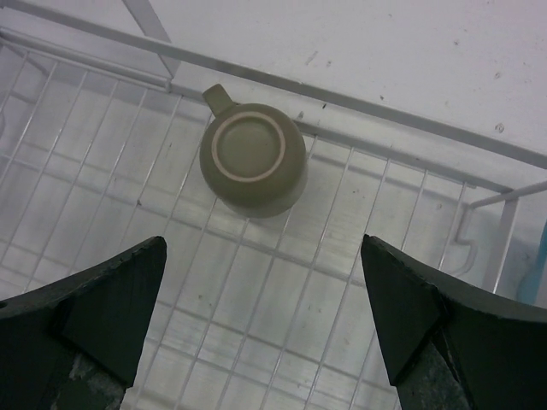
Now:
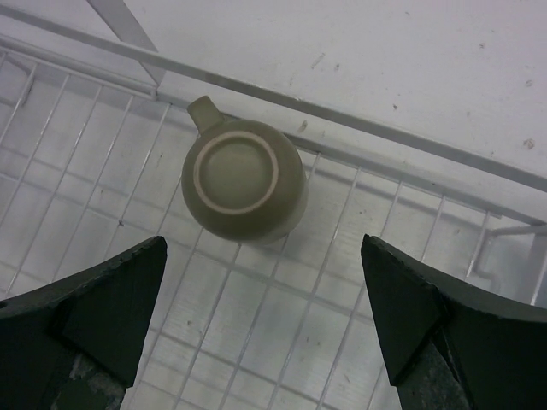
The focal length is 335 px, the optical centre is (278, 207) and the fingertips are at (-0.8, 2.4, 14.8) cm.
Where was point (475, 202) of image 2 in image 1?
[453, 174]
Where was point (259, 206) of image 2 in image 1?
[268, 175]
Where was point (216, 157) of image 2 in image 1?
[231, 134]
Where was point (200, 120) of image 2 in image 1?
[214, 104]
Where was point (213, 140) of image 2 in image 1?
[228, 119]
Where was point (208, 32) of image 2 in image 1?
[211, 31]
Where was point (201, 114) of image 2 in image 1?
[215, 99]
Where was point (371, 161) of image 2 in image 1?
[363, 140]
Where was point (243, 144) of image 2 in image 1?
[254, 123]
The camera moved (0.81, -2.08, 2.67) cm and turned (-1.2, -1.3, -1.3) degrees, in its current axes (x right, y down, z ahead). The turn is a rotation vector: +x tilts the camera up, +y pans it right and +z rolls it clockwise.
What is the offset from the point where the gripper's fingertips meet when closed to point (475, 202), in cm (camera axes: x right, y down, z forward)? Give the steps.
In image 1: (453, 174)
Lens distortion: small
With the camera's turn undone = (453, 174) rotated by (1.2, 1.3, 1.3) degrees = (464, 171)
Parallax in y = 171 - 202 = -31 px
Pixels from centre = 171 - 207 = -36 px
Depth = (focal length · move down - pixels from centre · move ahead) / parallax = (335 · (-2.08) - (-36) · 2.67) / (-31) = (-696.8 - (-96.12)) / (-31) = -600.68 / (-31) = 19.4 cm
Right of the camera ≈ 11.6 cm
Down from the camera ≈ -0.3 cm
Offset = (right, down, depth) - fingertips = (11.6, -0.3, 19.4) - (-0.8, 2.4, 14.8) = (12.4, -2.7, 4.6) cm
Between the fingers? no
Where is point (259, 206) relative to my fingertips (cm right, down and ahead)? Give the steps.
In image 1: (268, 175)
Lens distortion: small
With the camera's turn undone = (268, 175) rotated by (1.2, 1.3, 1.3) degrees = (276, 168)
Parallax in y = 168 - 206 = -38 px
Pixels from centre = 168 - 207 = -39 px
Depth = (focal length · move down - pixels from centre · move ahead) / parallax = (335 · (-2.08) - (-39) · 2.67) / (-38) = (-696.8 - (-104.13)) / (-38) = -592.67 / (-38) = 15.6 cm
Right of the camera = (x - centre x) · depth / focal length = (259 - 278) · 15.6 / 335 = -0.9 cm
Down from the camera = (y - centre y) · depth / focal length = (206 - 207) · 15.6 / 335 = 0.0 cm
Offset = (right, down, depth) - fingertips = (-0.9, 0.0, 15.6) - (-0.8, 2.4, 14.8) = (-0.1, -2.4, 0.8) cm
Between the fingers? no
